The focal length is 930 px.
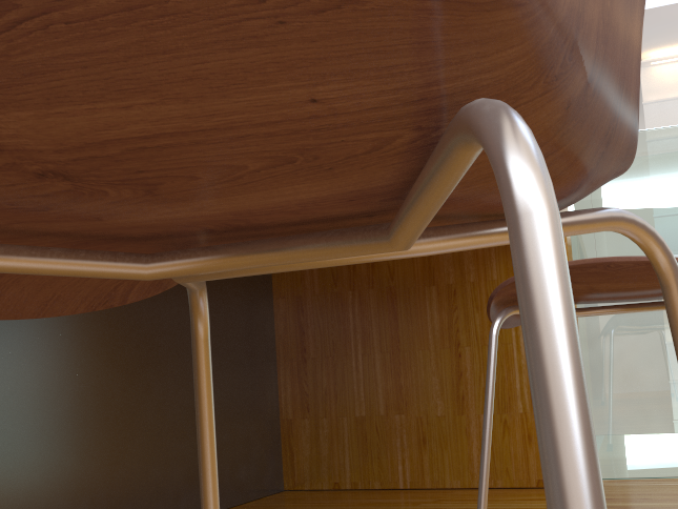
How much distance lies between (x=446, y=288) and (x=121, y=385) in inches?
29.6

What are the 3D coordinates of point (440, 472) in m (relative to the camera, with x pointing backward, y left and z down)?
(-2.06, -0.23, 0.49)

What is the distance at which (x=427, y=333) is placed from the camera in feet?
6.90

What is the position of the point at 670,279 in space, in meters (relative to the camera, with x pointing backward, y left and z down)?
(-0.47, -0.17, 0.01)

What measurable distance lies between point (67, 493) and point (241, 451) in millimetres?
551

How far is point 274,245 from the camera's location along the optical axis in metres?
0.39

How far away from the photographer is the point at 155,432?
181 cm

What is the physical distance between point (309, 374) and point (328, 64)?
2.01 m

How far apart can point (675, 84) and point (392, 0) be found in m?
8.28

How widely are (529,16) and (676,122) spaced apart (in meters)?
8.16

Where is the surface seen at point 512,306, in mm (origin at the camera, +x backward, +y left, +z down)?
(-1226, -230, 69)

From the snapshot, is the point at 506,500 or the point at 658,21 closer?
the point at 506,500

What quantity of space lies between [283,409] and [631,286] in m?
1.26

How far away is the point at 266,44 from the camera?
0.77ft

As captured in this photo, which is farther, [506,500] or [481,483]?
[506,500]

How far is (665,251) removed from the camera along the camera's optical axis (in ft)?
1.55

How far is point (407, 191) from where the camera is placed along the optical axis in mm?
342

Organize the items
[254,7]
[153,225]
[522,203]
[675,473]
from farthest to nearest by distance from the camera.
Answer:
1. [675,473]
2. [153,225]
3. [254,7]
4. [522,203]

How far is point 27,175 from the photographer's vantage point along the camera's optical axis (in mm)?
306

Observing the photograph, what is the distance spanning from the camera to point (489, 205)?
0.39 meters

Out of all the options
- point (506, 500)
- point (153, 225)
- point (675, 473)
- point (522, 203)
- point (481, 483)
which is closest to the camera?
point (522, 203)

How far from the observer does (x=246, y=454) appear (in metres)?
2.10
